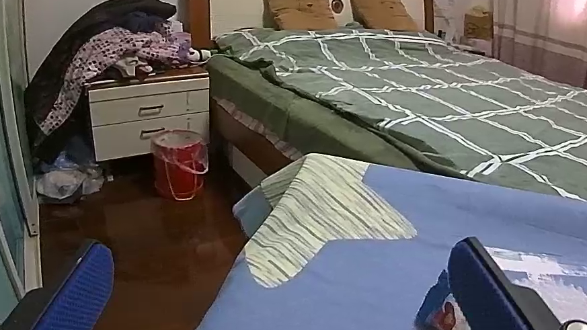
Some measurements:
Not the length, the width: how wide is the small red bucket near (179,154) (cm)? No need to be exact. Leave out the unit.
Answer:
25
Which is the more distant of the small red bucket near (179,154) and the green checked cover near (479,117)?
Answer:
small red bucket
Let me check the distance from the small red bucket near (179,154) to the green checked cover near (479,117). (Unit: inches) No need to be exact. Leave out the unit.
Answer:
48
